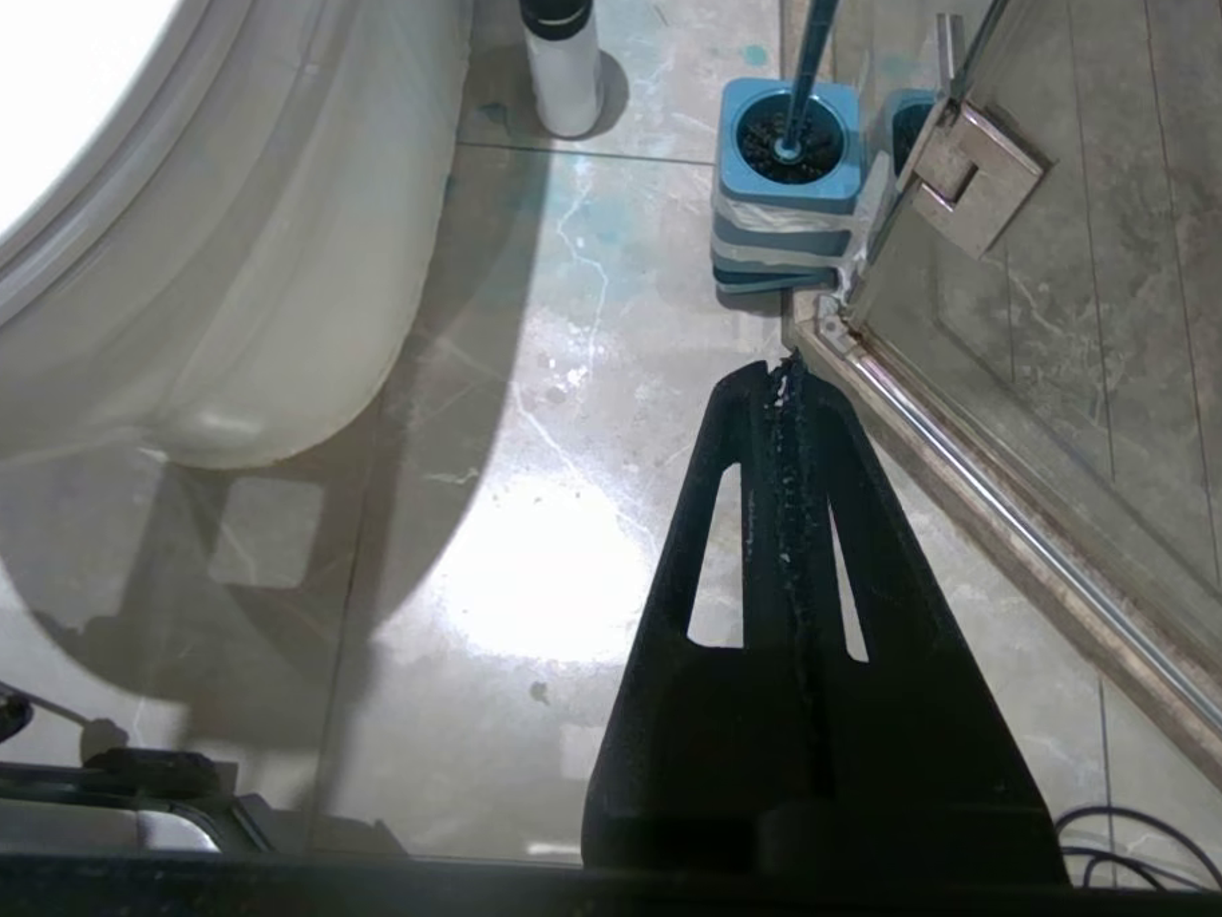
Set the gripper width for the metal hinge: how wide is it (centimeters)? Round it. 7 cm
